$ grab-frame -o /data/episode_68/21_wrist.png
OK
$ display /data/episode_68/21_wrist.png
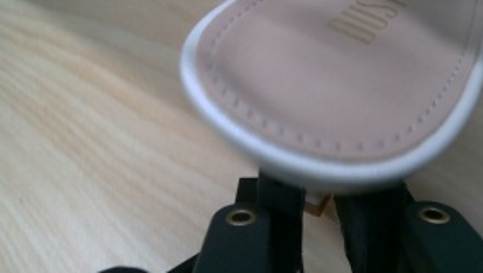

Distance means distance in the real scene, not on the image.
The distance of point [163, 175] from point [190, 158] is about 0.012 m.
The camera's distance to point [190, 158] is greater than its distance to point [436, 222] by 0.088 m.
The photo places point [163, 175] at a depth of 0.152 m.
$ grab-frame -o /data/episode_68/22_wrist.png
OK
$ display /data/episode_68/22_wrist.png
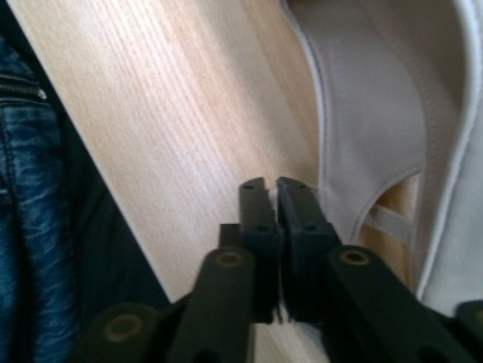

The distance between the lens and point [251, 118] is 0.128 m.
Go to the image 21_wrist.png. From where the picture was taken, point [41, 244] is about 0.152 m away.
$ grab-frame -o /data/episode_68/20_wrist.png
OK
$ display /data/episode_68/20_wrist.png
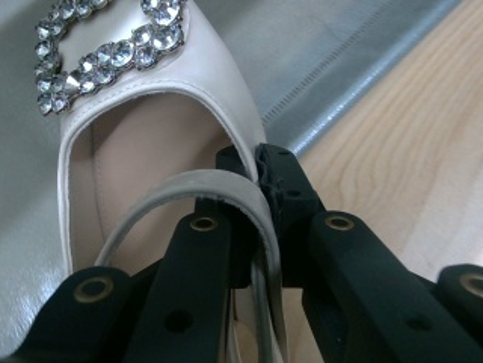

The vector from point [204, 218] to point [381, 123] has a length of 0.124 m.
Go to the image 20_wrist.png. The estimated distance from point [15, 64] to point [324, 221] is 0.230 m.
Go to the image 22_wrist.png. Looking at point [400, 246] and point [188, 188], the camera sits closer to point [400, 246].
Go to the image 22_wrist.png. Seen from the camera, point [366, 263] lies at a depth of 0.068 m.
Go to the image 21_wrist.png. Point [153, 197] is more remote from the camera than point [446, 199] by 0.027 m.
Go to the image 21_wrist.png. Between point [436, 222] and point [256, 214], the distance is 0.034 m.
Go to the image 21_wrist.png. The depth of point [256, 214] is 0.073 m.
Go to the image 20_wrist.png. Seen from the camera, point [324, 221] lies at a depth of 0.081 m.
